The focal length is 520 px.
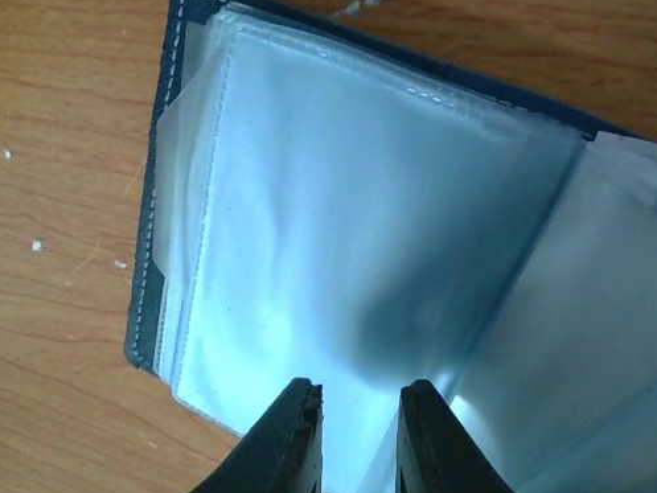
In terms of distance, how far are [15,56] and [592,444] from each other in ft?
0.520

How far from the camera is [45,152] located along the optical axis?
0.142 m

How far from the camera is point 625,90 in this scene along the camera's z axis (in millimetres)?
81

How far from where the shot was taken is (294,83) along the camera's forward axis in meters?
0.087

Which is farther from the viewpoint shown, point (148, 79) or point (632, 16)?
point (148, 79)

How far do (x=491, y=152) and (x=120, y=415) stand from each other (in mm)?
146

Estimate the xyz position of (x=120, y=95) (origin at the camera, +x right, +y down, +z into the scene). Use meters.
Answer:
(-0.050, -0.036, 0.125)

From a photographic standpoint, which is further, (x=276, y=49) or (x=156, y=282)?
(x=156, y=282)

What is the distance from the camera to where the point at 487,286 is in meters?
0.089

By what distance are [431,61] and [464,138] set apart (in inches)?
0.72

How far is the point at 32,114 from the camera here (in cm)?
13.9

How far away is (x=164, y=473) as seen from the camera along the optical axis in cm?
17.1

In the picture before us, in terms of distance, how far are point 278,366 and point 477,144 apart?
0.207 feet

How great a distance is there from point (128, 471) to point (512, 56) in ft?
0.567

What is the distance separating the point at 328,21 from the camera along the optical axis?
0.096 m

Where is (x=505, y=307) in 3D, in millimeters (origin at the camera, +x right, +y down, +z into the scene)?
(31, 11, 90)

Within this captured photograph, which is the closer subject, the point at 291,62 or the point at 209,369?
the point at 291,62

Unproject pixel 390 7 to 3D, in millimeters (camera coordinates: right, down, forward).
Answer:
(11, -44, 92)

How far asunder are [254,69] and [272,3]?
0.058ft

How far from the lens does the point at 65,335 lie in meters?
0.167

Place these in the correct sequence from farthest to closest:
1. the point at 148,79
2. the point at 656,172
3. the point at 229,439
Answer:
the point at 229,439 > the point at 148,79 > the point at 656,172

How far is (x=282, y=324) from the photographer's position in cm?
10.8

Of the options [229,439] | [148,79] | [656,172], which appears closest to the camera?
[656,172]
